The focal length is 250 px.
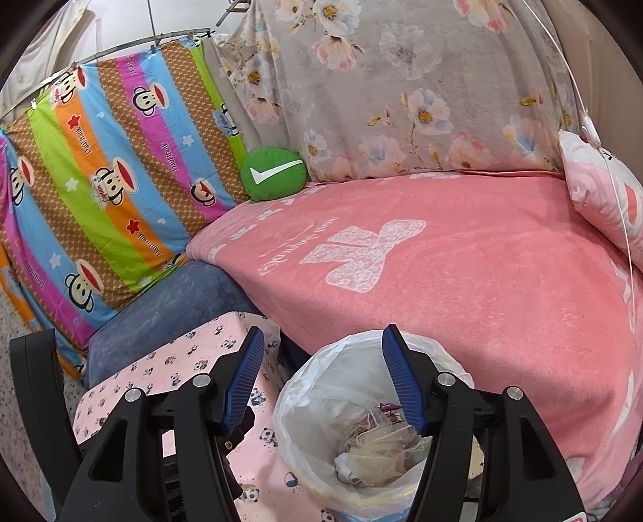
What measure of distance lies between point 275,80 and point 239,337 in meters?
1.117

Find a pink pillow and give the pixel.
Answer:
(603, 201)

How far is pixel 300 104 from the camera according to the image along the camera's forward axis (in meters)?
0.940

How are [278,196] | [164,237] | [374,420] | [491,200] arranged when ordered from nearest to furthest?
[374,420], [491,200], [164,237], [278,196]

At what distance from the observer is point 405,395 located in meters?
0.083

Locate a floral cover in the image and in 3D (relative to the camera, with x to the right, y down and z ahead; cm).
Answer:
(402, 80), at (26.6, -63.6, 62.7)

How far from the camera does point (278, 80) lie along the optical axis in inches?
35.23

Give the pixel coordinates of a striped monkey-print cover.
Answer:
[101, 181]

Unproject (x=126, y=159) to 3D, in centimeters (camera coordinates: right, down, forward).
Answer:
(-83.8, -47.1, 73.4)

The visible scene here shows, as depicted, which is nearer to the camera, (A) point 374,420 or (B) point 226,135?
(A) point 374,420

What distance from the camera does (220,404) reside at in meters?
0.069

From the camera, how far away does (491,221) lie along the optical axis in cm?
45.1

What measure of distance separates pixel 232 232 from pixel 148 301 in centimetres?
48.4

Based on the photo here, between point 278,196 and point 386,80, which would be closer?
point 386,80

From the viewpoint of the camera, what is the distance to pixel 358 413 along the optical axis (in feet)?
1.401

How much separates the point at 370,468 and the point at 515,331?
0.309 metres

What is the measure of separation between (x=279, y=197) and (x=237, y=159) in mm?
327

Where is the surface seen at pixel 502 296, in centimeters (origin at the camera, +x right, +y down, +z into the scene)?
(26.7, 4.0, 30.0)

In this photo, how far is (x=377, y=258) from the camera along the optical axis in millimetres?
490

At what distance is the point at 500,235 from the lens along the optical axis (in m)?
0.405
